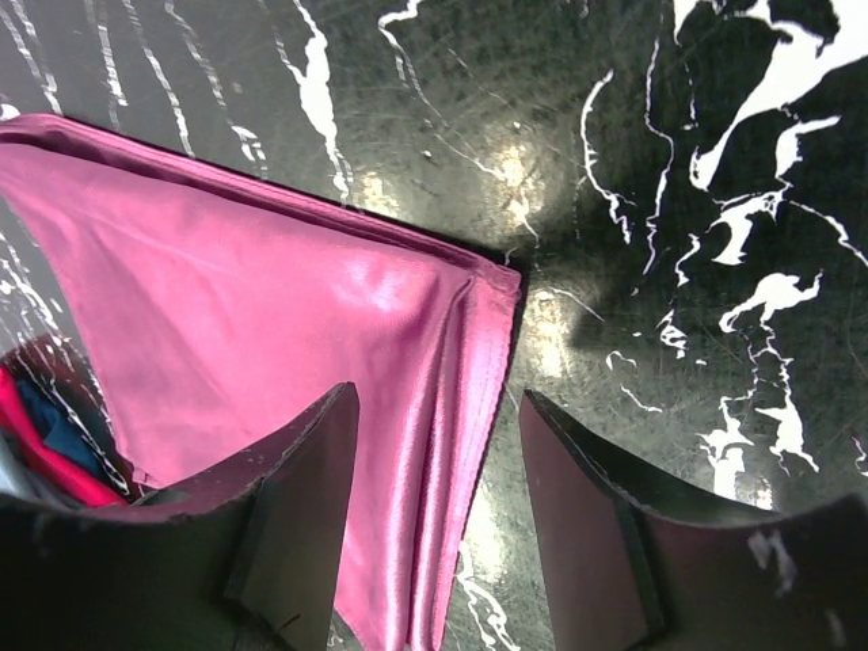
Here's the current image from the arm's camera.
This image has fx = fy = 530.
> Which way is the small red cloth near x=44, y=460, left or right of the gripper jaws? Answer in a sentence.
The lateral correction needed for the small red cloth near x=44, y=460 is to the left.
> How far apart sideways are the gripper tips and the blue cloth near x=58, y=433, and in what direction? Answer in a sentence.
Measured left/right from the fingertips, the blue cloth near x=58, y=433 sits 292mm to the left.
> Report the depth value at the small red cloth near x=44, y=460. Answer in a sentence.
Along the camera's viewing axis, the small red cloth near x=44, y=460 is 402mm out.
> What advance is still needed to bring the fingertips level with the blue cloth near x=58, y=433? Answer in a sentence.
Counting only the direction the gripper points, the blue cloth near x=58, y=433 is ahead of the jaw tips by 122mm.
